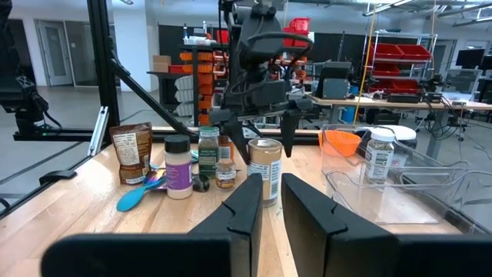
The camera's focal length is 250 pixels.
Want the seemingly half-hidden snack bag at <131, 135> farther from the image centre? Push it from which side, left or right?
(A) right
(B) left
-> A
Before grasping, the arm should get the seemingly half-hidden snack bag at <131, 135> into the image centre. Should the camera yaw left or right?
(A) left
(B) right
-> A
